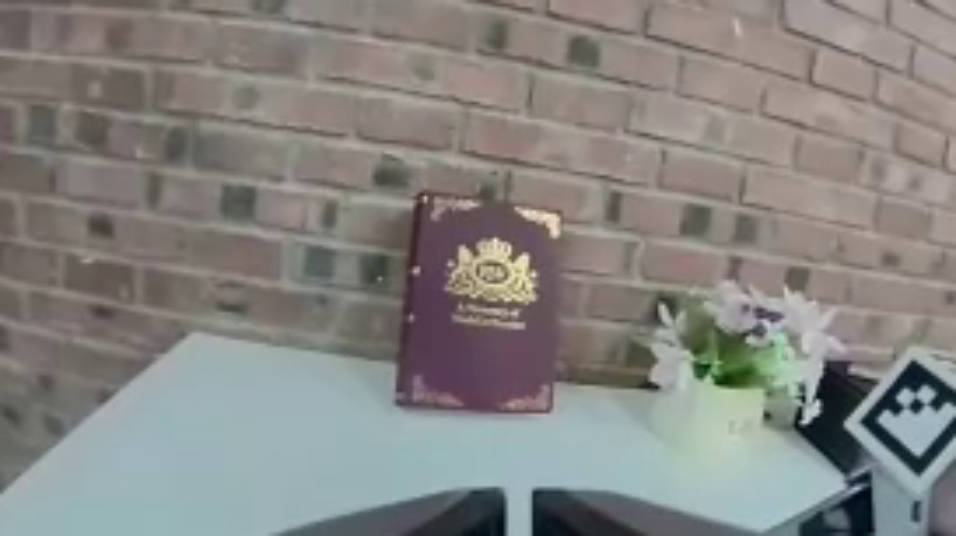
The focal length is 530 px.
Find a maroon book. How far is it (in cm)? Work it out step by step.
Position in the image: (485, 292)
Endpoints: (473, 411), (491, 205)
Size in pixels = √((491 − 473)² + (411 − 205)²) = 207 px
Actual size ≈ 21.5 cm
Distance = focal length × actual size / size in pixels = 530 × 21.5 / 207 = 55.0 cm
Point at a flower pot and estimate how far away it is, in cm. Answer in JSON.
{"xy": [702, 418], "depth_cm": 51.2}
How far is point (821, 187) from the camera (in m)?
0.67
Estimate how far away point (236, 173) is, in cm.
57.1
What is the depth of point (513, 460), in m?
0.48
